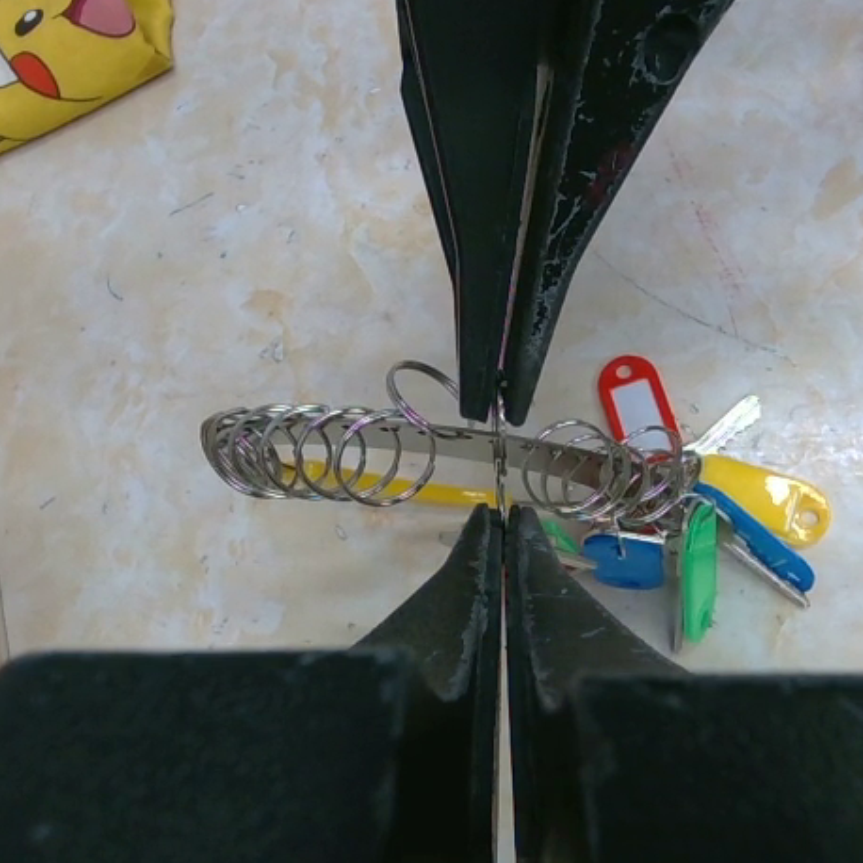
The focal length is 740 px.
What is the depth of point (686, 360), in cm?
26.7
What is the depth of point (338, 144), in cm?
34.2
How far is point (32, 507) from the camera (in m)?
0.314
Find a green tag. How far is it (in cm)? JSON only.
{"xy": [696, 568], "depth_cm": 21.5}
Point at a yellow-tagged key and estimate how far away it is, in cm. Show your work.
Pixel: (788, 505)
Edges: (717, 454), (824, 531)
Size in pixels = sqrt((824 - 717)^2 + (531 - 454)^2) = 132 px
Physical size: about 4.1 cm
Depth = focal length * physical size / size in pixels = 740 * 4.1 / 132 = 23.0 cm
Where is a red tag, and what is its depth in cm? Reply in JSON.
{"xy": [634, 398], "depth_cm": 26.5}
